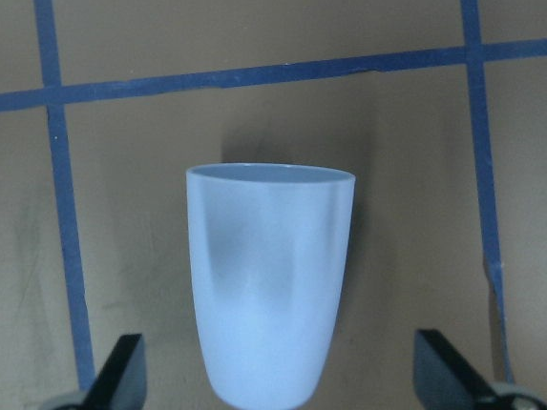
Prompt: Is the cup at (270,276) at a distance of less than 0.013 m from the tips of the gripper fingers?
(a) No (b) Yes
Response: a

